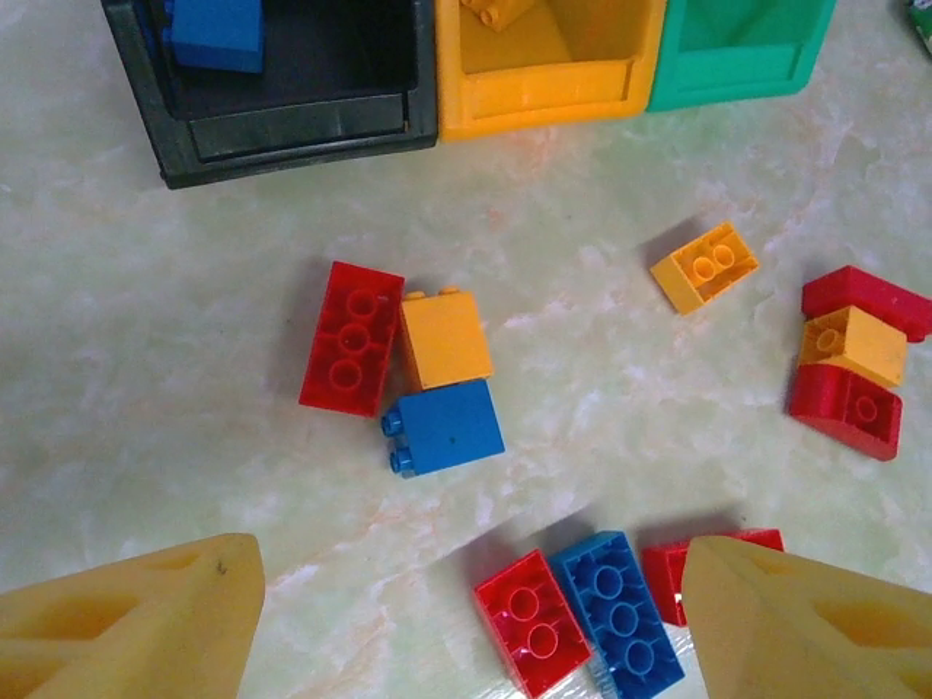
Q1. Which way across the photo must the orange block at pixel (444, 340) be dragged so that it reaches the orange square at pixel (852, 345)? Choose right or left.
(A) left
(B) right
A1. B

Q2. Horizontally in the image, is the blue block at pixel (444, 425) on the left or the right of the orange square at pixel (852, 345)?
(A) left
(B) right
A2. A

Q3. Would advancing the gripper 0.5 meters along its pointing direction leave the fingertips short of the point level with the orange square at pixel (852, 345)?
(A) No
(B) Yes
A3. A

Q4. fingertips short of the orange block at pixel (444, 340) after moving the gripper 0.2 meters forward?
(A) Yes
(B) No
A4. B

